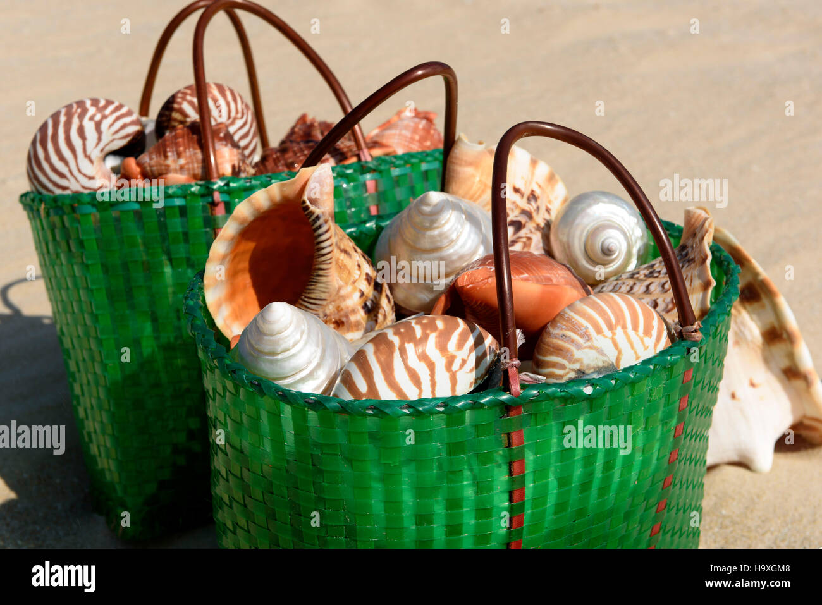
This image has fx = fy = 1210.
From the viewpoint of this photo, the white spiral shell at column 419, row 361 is 846 mm away.
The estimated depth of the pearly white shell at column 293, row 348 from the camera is 832 mm.
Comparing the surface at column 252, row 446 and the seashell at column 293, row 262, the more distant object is the seashell at column 293, row 262.
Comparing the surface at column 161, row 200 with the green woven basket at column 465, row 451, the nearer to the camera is the green woven basket at column 465, row 451.
